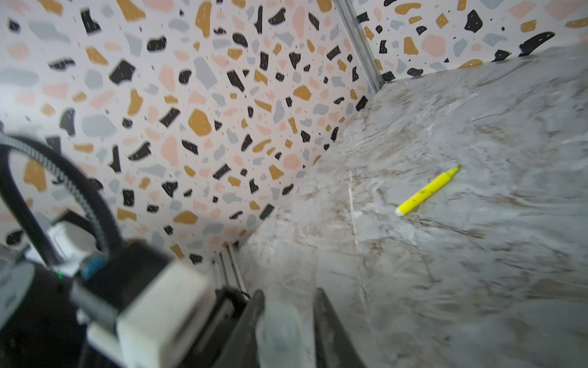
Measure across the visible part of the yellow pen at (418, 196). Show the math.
Real size ~ 12.5 cm
Edge pixels: (396, 214), (460, 166)
Size in pixels = sqrt((460 - 396)**2 + (214 - 166)**2) = 80 px
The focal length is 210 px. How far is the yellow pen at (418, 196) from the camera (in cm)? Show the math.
Distance = focal length * real size / size in pixels = 210 * 12.5 / 80 = 32.8 cm
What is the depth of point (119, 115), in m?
0.488
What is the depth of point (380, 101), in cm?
64.0
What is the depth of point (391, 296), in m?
0.286
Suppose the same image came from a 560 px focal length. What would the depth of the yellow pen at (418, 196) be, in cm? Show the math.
Distance = focal length * real size / size in pixels = 560 * 12.5 / 80 = 87.5 cm
